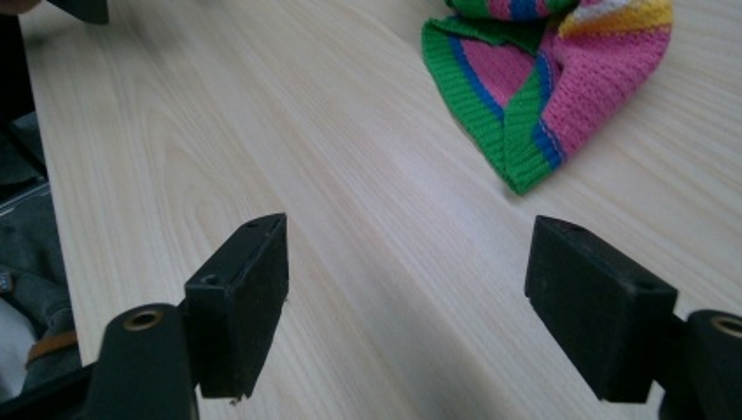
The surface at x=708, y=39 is zero inches above the table.
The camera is six inches above the table.
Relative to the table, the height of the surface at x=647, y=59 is one inch.
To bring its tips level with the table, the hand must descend two inches.
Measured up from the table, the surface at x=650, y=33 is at one inch.
